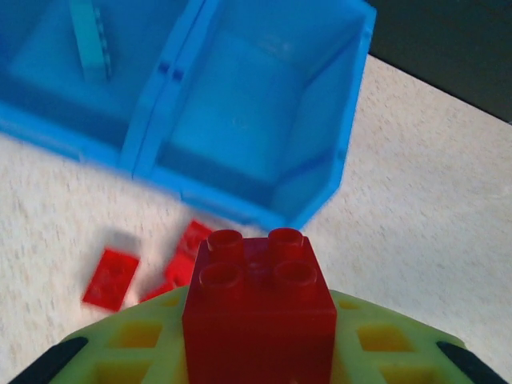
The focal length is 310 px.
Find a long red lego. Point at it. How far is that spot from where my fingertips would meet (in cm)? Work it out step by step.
Where the fingertips would meet: at (260, 306), depth ≈ 9.3 cm
Long red lego: at (260, 308), depth ≈ 6.0 cm
Forward = object depth - fingertip depth = 6.0 - 9.3 = -3.3 cm
Right of the fingertips ≈ 0.0 cm
Down from the fingertips ≈ -1.2 cm
Straight-line distance = sqrt(forward^2 + right^2 + down^2) = sqrt((-3.3)^2 + 0.0^2 + (-1.2)^2) = 3.5 cm
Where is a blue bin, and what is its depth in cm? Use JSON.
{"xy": [248, 135], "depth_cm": 35.4}
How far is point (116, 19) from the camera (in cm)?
32.4
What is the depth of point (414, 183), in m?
0.437
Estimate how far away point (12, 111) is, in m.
0.227
